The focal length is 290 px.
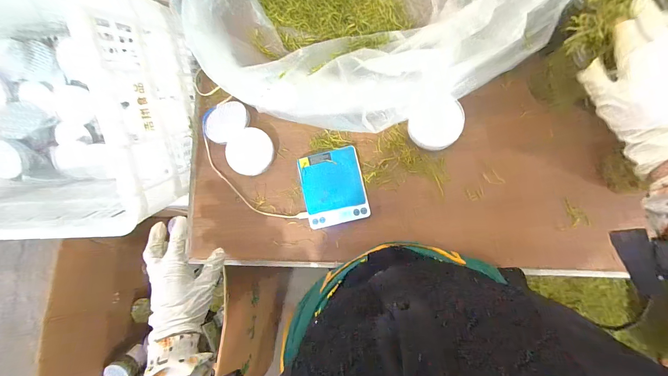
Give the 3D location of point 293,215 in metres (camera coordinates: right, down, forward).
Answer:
(-0.071, 0.049, 0.522)

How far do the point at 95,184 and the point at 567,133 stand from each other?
96.1cm

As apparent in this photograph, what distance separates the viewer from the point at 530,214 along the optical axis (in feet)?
1.589

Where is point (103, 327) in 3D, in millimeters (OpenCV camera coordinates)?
(-780, 473, 993)

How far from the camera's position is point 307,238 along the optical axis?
510mm

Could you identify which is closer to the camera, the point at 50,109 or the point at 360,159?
the point at 360,159

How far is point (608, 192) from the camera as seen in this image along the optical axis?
18.36 inches

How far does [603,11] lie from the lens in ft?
1.234

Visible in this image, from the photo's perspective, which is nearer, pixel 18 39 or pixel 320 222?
pixel 320 222

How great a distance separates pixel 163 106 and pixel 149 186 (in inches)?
5.96

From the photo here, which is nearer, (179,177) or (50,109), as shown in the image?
(179,177)

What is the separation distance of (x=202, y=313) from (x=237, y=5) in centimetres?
52.7

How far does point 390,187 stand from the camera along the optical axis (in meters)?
0.502

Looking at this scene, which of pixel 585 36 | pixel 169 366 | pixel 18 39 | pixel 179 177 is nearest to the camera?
pixel 169 366

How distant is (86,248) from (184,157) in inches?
23.46

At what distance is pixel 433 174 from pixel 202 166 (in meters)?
0.425

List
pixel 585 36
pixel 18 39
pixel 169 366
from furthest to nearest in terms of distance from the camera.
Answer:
pixel 18 39, pixel 585 36, pixel 169 366

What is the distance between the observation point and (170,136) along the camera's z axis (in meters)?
0.522

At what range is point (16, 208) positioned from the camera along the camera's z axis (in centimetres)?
50.8

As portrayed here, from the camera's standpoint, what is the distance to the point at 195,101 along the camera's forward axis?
57.9 centimetres

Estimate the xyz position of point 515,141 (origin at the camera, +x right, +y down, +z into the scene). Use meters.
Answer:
(0.304, -0.078, 0.493)

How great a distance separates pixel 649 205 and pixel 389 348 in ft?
0.986

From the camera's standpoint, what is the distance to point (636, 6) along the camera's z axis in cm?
34.2
